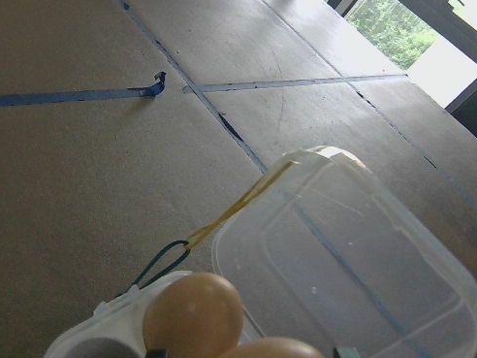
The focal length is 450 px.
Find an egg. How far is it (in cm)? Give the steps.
Position in the image: (194, 319)
Opposite edges: (144, 315), (242, 315)
Apparent size = 242 - 144 = 98 px
Actual size: about 4.3 cm
Depth = focal length * actual size / apparent size = 450 * 4.3 / 98 = 19.7 cm
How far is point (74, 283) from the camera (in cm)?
23.5
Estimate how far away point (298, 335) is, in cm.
29.7
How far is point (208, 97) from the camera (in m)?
0.47
